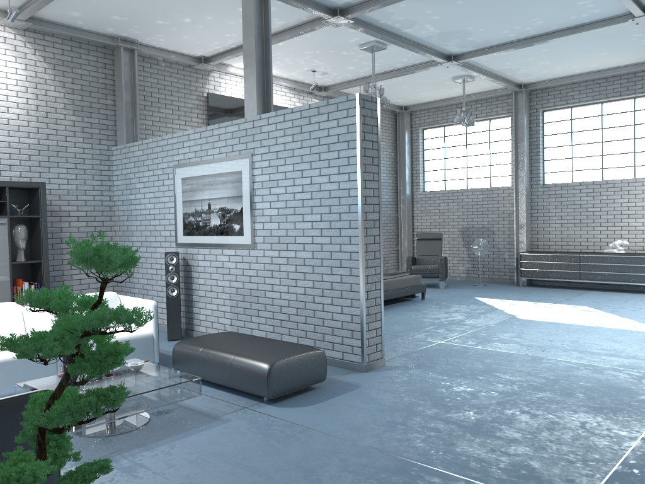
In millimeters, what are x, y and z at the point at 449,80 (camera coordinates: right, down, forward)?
(2426, -3077, 10679)

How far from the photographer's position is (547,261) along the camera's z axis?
1062 cm

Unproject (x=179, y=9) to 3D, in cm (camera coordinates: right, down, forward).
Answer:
(-175, -284, 684)

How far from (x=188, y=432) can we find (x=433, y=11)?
230 inches

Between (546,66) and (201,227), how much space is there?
6.89 metres

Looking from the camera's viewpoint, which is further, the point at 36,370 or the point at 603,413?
the point at 36,370

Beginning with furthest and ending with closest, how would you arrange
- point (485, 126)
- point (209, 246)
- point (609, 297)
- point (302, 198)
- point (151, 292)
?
point (485, 126) → point (609, 297) → point (151, 292) → point (209, 246) → point (302, 198)

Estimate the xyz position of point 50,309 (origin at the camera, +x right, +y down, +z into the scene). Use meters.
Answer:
(-0.92, 0.23, 1.89)

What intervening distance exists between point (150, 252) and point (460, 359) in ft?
13.9

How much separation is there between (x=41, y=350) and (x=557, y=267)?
10.3 meters

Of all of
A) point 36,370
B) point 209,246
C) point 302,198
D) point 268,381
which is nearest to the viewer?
point 268,381

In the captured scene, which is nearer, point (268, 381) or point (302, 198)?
point (268, 381)

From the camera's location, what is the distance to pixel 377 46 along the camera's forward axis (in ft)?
27.1

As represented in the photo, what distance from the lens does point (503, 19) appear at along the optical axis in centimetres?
744

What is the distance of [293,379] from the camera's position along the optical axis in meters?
4.32

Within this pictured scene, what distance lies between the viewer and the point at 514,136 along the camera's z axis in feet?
36.7

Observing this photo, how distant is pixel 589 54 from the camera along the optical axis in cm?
914

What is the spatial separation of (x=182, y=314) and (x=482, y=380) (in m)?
3.82

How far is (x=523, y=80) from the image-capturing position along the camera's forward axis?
10.8 meters

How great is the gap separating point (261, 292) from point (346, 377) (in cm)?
149

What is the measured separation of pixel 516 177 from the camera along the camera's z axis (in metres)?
11.3

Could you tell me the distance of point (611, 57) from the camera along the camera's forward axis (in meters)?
9.31

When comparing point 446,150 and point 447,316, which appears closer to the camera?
point 447,316
